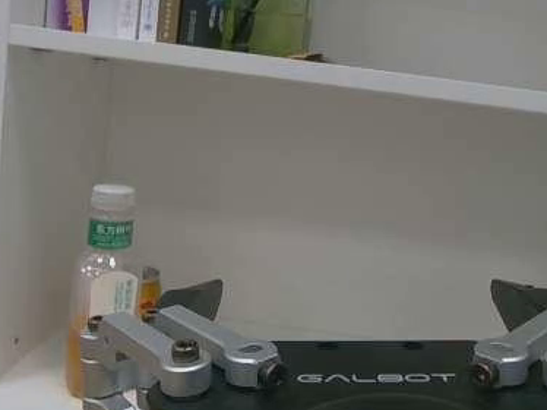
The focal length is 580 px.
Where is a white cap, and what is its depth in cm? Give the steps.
Location: (110, 198)
Edges: (92, 198), (133, 198)
Span in the image = 133 − 92 = 41 px
True span ≈ 3.7 cm
Distance from the camera = focal length × true span ÷ span in the image = 580 × 3.7 ÷ 41 = 52.3 cm
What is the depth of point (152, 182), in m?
0.771
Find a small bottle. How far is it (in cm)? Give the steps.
Location: (103, 281)
Edges: (72, 288), (136, 294)
Span in the image = √((136 − 72)² + (294 − 288)²) = 64 px
True span ≈ 6.0 cm
Distance from the camera = focal length × true span ÷ span in the image = 580 × 6.0 ÷ 64 = 54.4 cm
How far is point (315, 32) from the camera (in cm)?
74.4
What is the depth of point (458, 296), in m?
0.776
